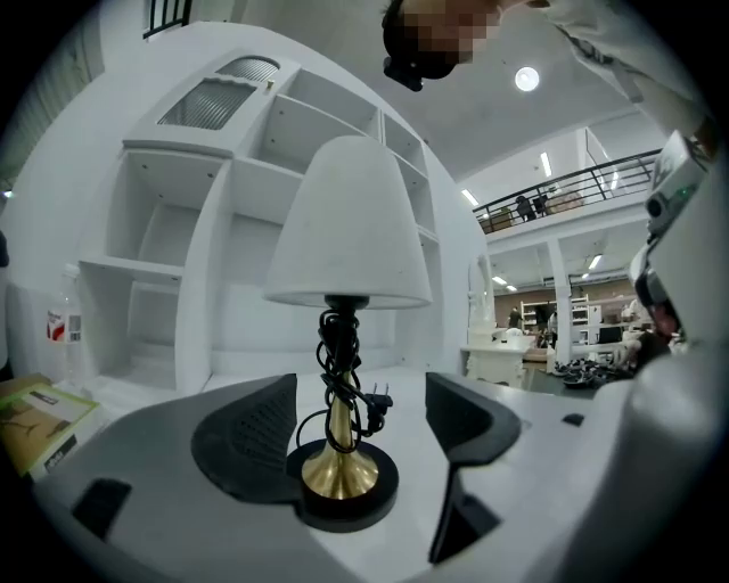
In this image, the depth of point (309, 347) is roughly 56.3 cm.
Of the two, point (506, 252) and point (394, 427), the farther is point (506, 252).
The actual distance between point (309, 347) and point (426, 246) is close to 60.0 cm.
The nearer to the camera, of point (291, 363) and point (519, 245), is point (291, 363).
From the lens, point (426, 246) is about 67.8 cm away.
